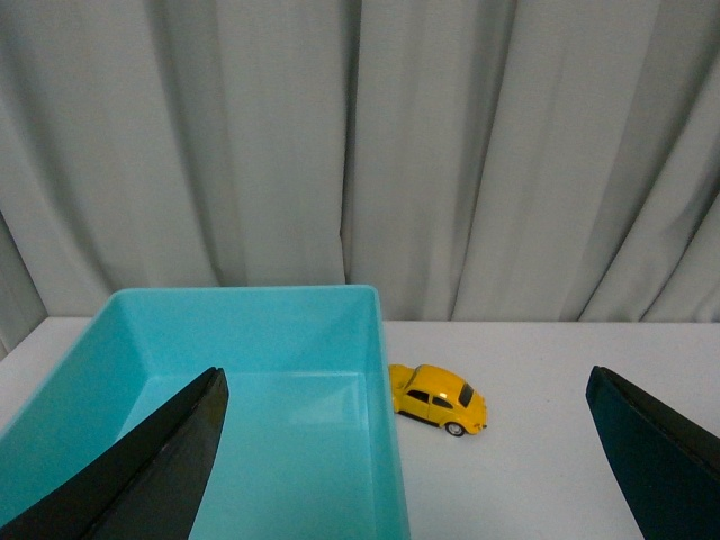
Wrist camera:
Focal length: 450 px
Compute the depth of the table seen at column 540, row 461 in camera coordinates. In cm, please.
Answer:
37.7 centimeters
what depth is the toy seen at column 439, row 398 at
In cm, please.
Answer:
38.7 centimeters
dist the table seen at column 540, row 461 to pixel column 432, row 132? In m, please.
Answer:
0.302 meters
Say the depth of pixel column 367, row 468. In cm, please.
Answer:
36.4 centimeters
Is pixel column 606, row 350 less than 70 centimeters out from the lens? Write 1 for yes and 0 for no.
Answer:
1
